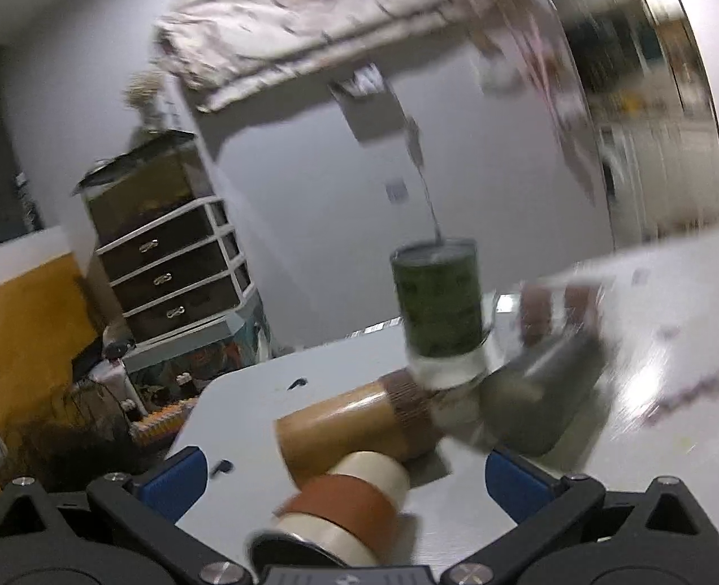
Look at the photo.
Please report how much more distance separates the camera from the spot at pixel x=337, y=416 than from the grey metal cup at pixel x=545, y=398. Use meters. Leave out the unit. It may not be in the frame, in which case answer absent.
0.052
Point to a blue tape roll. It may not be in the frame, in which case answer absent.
absent
